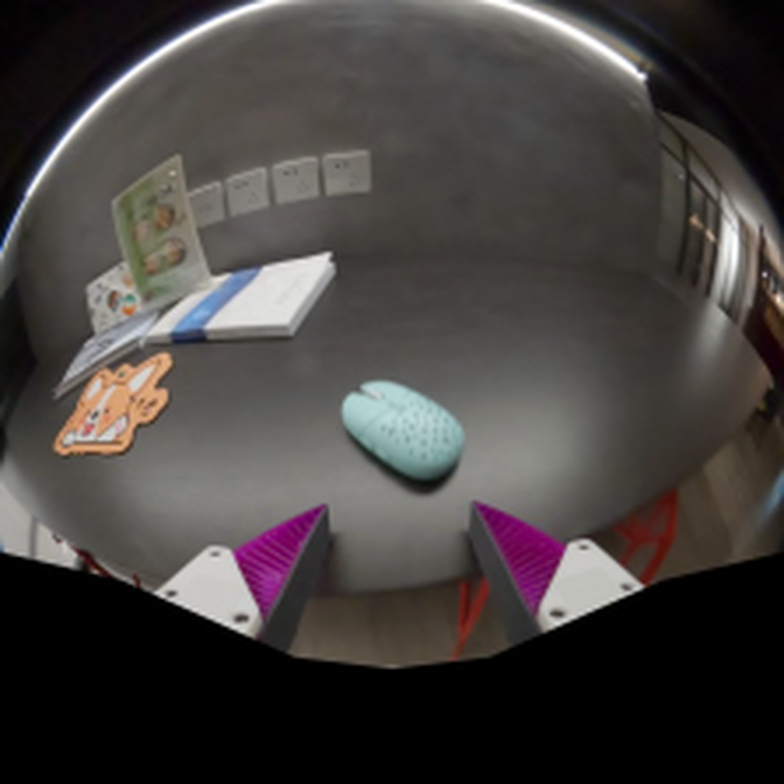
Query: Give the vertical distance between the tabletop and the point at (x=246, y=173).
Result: Its height is 23 centimetres.
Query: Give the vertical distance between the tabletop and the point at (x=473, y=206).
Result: Its height is 11 centimetres.
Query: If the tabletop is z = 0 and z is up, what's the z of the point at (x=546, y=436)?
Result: Its height is 0 centimetres.
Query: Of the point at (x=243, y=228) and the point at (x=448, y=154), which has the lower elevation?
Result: The point at (x=243, y=228) is lower.
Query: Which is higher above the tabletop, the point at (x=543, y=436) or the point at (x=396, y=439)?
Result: It's the point at (x=396, y=439).
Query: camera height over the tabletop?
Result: It's 20 centimetres up.
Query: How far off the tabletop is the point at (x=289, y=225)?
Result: Its height is 10 centimetres.
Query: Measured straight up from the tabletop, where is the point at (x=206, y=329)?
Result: It's 2 centimetres up.
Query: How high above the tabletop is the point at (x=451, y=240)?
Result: Its height is 3 centimetres.
